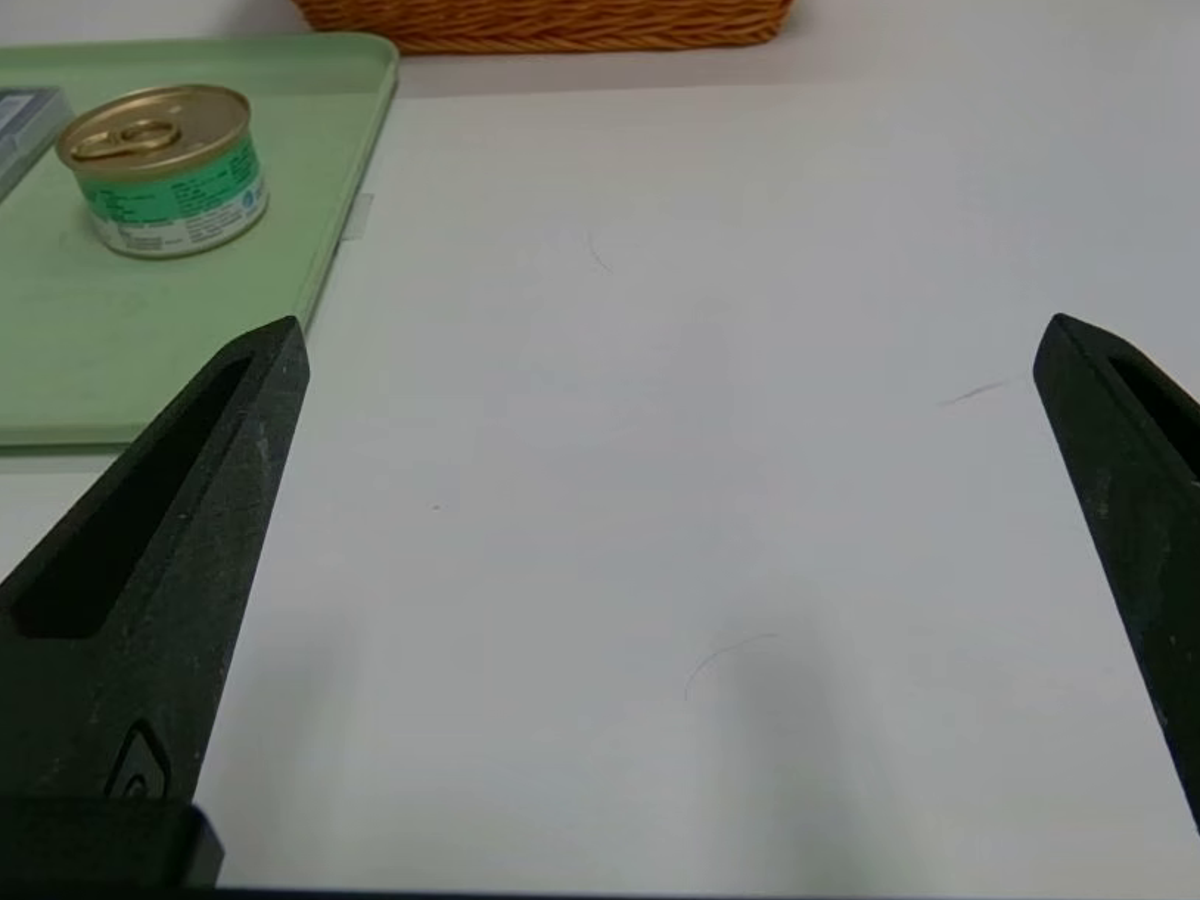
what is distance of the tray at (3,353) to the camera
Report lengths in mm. Maybe 300 millimeters.
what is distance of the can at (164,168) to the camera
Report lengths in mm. Maybe 312 millimeters.
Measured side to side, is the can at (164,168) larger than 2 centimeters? Yes
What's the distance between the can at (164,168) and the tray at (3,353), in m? ~0.077 meters
